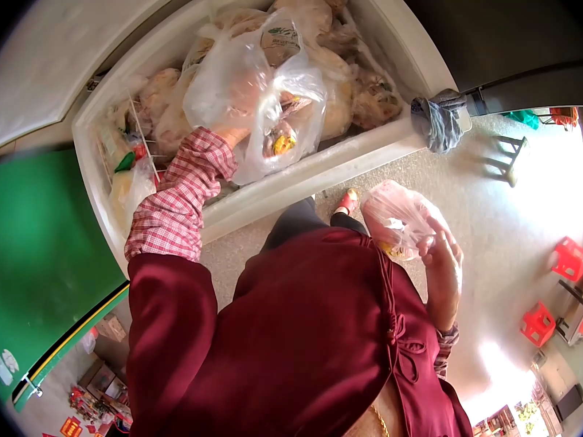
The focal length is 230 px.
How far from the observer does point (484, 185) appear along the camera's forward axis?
1.029 m

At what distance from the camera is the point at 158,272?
0.228 metres

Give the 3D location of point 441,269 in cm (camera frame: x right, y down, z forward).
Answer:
(22.7, 7.6, 28.0)

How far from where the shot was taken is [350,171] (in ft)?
1.452

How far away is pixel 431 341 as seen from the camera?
207 millimetres

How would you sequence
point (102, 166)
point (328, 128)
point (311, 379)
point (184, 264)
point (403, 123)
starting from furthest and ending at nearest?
point (102, 166)
point (328, 128)
point (403, 123)
point (184, 264)
point (311, 379)

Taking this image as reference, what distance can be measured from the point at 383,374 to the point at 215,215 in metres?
0.458

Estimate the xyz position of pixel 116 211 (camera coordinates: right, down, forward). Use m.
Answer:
(-0.580, -0.029, 0.581)

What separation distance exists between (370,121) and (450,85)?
0.248 meters

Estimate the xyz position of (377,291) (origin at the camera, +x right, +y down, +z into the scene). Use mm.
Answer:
(105, 89, 250)

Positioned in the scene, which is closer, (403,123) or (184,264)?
(184,264)

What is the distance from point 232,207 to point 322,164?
215mm

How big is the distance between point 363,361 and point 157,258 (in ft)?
0.844

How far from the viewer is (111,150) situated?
0.478m

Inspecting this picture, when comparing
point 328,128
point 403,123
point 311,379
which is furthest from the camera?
point 328,128

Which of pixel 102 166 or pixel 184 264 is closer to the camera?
pixel 184 264

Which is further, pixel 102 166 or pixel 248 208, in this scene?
pixel 102 166

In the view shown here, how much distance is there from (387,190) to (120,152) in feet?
2.297

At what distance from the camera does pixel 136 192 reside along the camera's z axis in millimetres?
504

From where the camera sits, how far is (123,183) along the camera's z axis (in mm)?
498

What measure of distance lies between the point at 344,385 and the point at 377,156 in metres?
0.409

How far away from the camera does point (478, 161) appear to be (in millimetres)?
997

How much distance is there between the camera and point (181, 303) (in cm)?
20.9
